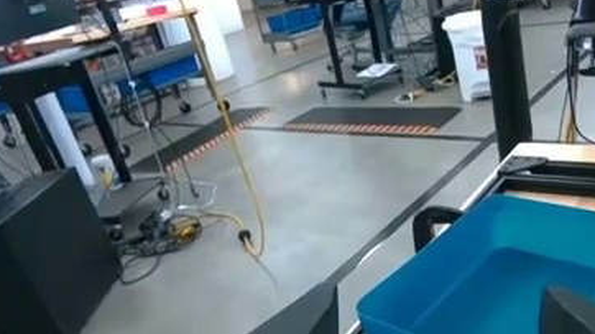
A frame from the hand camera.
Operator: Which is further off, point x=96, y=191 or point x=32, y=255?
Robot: Point x=96, y=191 is further away.
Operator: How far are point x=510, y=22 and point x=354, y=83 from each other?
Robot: That's roughly 2.97 m.
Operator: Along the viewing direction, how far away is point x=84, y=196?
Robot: Maybe 2.67 m.
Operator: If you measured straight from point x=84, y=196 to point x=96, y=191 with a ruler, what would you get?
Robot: approx 0.95 m
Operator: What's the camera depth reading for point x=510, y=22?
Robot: That's 1.85 m.
